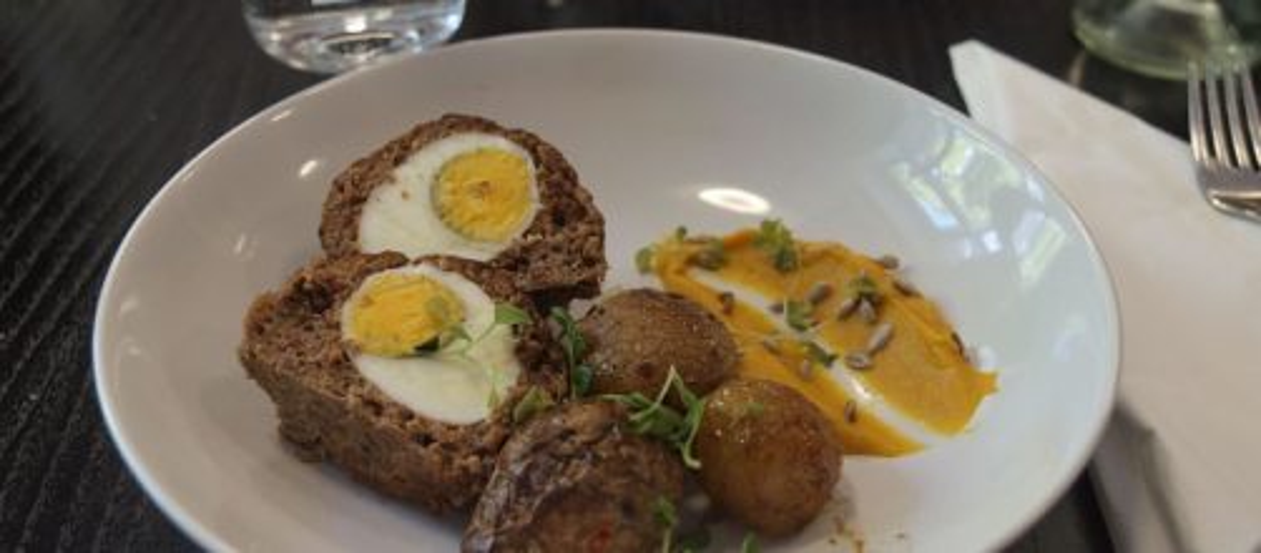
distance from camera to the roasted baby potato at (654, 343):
47.5 centimeters
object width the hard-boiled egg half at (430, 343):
4.7 centimeters
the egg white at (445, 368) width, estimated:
4.5 centimeters
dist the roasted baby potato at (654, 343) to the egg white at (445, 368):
5.3 centimeters
